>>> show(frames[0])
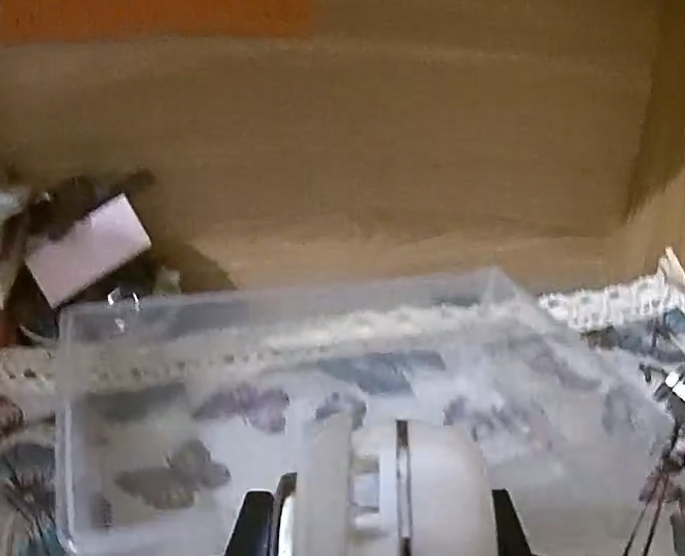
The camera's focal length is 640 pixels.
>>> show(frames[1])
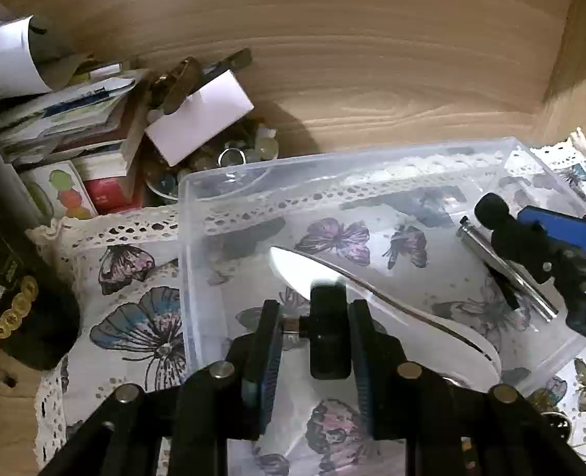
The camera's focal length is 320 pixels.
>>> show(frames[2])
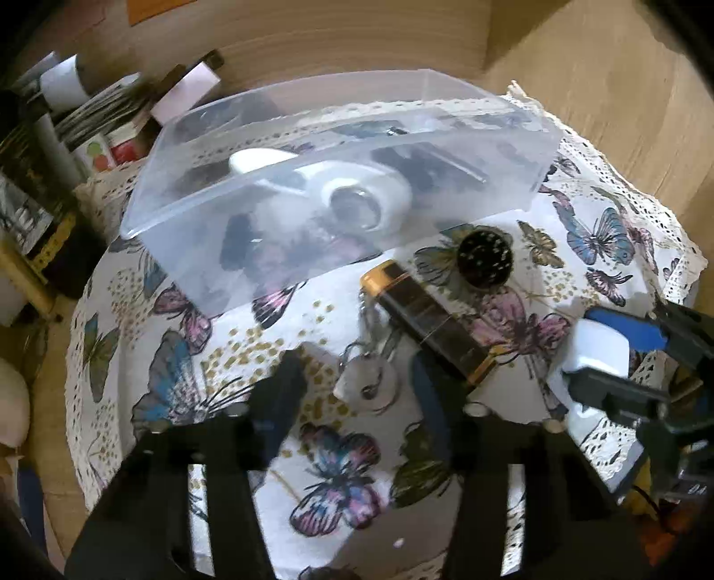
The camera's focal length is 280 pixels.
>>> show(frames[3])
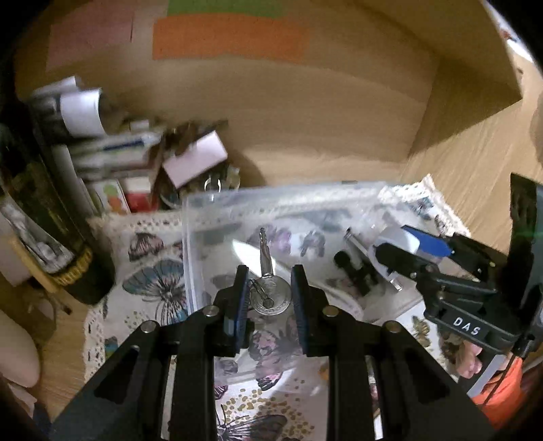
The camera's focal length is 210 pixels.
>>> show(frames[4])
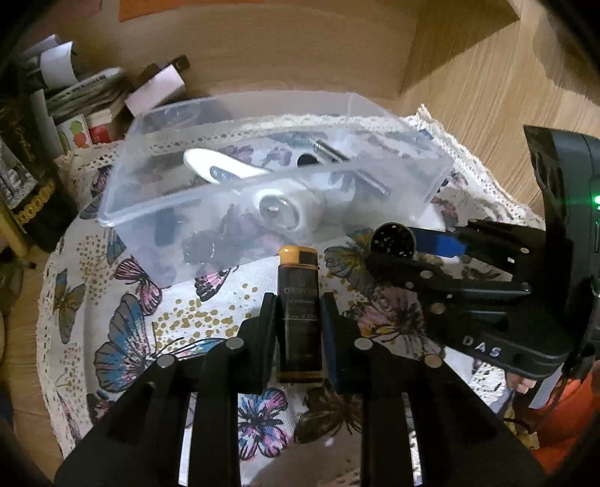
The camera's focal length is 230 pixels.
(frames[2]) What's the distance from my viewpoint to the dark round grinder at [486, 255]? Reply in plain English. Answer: Close to 13.6 centimeters.
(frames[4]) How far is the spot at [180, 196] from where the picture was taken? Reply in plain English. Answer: Roughly 9.0 centimeters.
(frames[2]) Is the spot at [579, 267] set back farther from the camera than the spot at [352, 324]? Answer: yes
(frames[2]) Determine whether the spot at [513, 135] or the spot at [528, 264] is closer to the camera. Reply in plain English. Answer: I'd say the spot at [513, 135].
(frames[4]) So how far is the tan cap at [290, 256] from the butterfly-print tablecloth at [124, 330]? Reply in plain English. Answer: Looks like 12.3 centimeters.
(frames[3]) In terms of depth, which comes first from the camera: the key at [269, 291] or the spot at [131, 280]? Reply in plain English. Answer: The closer one is the key at [269, 291].
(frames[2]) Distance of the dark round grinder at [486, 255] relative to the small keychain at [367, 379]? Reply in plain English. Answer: Around 8.9 centimeters, point to point.
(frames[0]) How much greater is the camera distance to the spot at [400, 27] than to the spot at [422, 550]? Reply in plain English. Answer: The spot at [400, 27] sits 34.8 centimeters further back.
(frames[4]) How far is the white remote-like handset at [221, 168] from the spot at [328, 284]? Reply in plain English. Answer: 12.7 centimeters or so.
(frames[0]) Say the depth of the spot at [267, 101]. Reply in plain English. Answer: Maybe 42.7 centimeters.
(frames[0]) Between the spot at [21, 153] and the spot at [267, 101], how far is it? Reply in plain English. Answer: Somewhere around 17.0 centimeters.
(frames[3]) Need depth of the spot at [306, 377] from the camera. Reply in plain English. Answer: The spot at [306, 377] sits about 14.3 centimeters away.
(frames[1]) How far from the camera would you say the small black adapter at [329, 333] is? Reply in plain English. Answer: Approximately 11.3 centimeters.
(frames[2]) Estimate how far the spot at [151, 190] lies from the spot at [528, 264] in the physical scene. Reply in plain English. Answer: It's about 22.4 centimeters.
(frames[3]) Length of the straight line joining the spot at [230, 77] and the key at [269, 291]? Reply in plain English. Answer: Roughly 25.7 centimeters.
